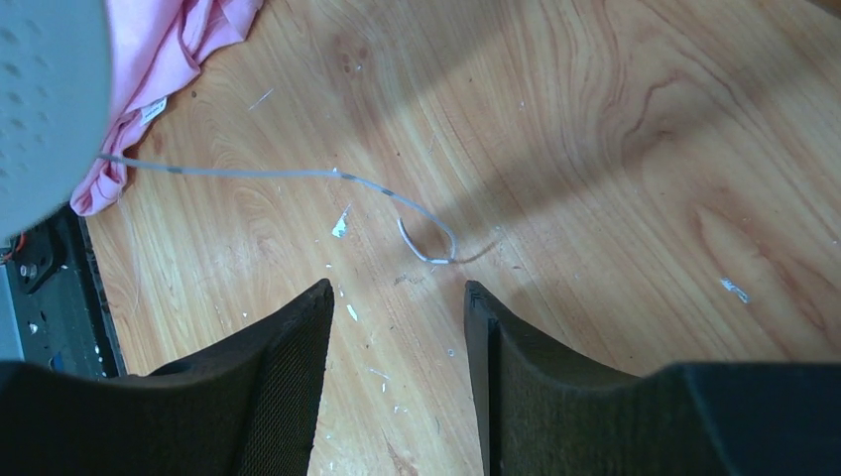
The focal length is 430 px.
> Which side of the fingers is the perforated metal reel on, and how far over?
left: 2.9 inches
> Compute the depth of the perforated metal reel in camera coordinates.
approximately 3.6 inches
